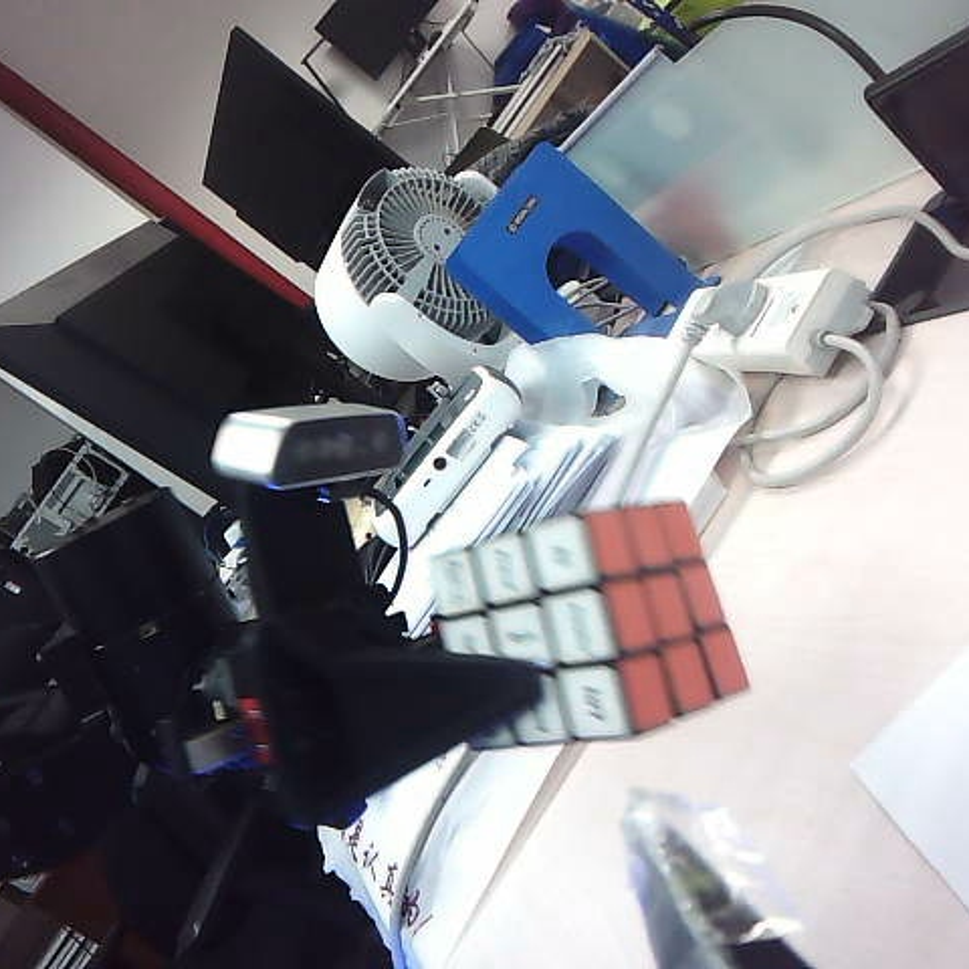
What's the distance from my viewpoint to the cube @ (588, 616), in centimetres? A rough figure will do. Close to 23 cm.
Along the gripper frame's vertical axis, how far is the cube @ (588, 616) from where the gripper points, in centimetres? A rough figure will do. It's 7 cm down in the gripper's frame.
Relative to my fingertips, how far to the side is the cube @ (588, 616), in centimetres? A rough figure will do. Maybe 6 cm to the right.
